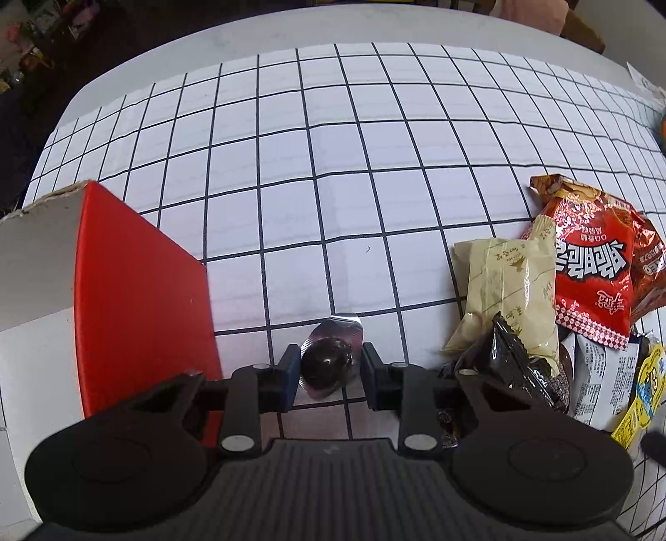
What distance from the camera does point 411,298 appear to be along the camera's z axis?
0.578 ft

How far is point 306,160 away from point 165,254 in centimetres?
11.8

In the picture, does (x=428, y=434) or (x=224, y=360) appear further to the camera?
(x=224, y=360)

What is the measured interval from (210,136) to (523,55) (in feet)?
1.189

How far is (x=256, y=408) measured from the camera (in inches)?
2.98

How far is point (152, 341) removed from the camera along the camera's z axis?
103mm

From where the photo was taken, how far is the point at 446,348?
0.164 metres

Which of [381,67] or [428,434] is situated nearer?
[428,434]

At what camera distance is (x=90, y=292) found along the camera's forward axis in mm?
73

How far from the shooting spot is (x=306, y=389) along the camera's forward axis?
0.484ft

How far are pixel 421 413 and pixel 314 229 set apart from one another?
0.137 metres

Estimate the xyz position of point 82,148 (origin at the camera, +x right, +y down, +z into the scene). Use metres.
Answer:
(-0.254, -0.133, 0.225)

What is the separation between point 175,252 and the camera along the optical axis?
0.140 meters

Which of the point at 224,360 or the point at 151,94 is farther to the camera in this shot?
the point at 151,94

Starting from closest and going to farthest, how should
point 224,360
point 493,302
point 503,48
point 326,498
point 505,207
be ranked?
point 326,498
point 493,302
point 224,360
point 505,207
point 503,48

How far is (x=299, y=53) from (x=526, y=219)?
0.247 metres

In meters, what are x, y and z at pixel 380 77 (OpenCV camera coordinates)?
(0.044, -0.173, 0.228)

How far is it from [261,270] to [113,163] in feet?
0.592

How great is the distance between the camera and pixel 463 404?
0.079 meters

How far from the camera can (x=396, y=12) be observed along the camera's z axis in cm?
26.7

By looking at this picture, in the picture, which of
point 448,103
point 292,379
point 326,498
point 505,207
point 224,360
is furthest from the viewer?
point 448,103

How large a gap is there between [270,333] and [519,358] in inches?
5.19

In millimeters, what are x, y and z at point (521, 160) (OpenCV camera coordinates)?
(154, -94, 203)
